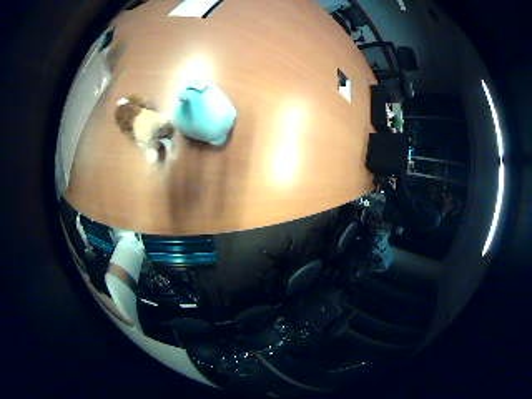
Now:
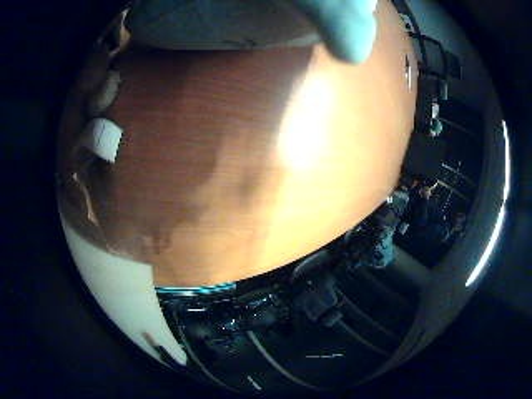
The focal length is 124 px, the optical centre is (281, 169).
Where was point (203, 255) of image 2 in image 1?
[191, 199]
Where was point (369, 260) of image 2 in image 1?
[369, 265]
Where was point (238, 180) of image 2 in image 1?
[208, 159]
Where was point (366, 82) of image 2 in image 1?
[271, 111]
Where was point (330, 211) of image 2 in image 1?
[267, 188]
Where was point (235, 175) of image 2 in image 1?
[206, 157]
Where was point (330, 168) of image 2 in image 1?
[253, 158]
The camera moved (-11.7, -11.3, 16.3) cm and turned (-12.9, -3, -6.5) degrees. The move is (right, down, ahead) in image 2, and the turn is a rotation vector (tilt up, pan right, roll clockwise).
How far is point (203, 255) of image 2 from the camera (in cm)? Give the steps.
In image 1: (191, 199)
Lens distortion: too large to triangulate
Depth ~ 11.1 cm
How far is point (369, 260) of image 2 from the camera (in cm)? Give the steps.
In image 1: (369, 265)
Lens distortion: too large to triangulate
Depth ~ 124.0 cm
